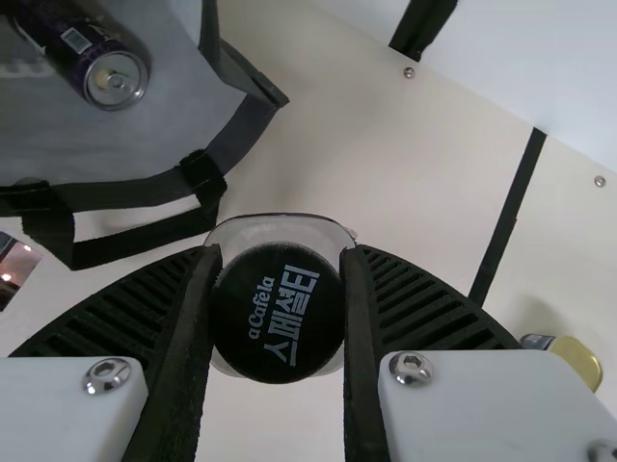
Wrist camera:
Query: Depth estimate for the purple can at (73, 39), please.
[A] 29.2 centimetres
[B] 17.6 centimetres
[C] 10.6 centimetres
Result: A
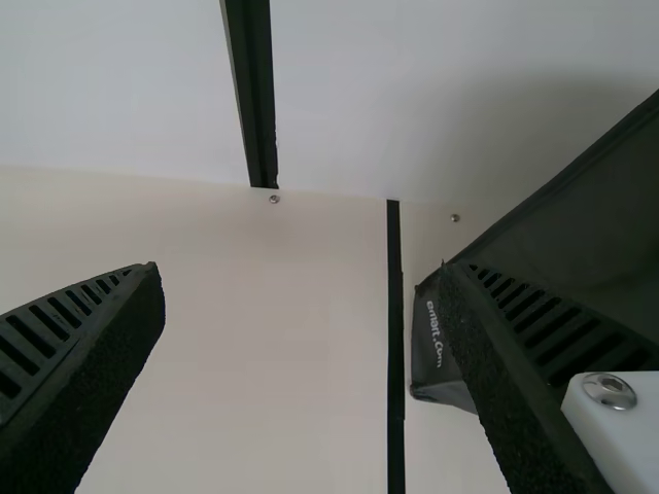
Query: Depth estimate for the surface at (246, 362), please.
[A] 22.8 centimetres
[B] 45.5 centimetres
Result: B
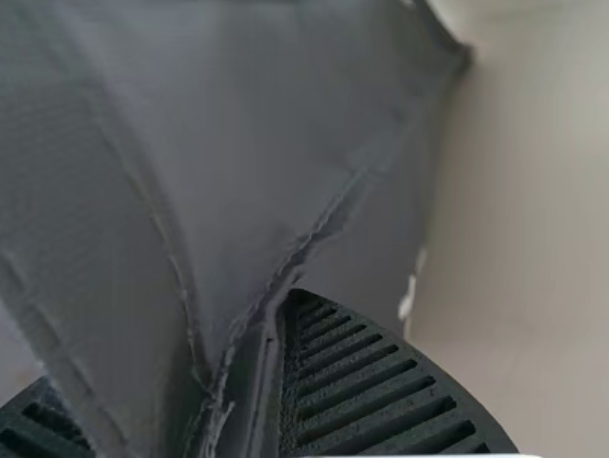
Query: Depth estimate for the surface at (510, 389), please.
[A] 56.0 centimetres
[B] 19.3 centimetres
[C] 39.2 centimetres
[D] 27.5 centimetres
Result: D
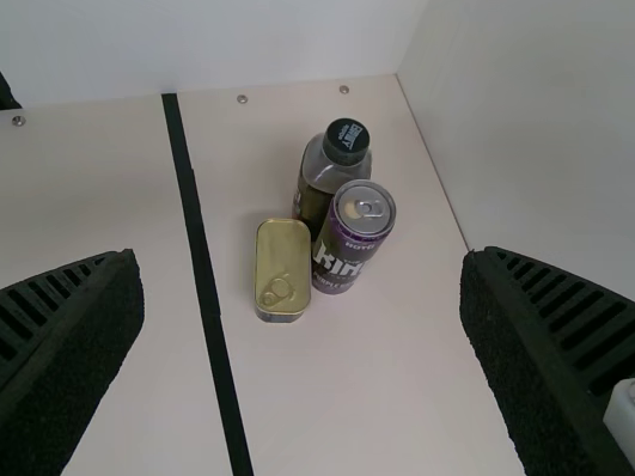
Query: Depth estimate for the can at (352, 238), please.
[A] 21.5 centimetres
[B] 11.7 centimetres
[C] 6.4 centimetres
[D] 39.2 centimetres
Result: D
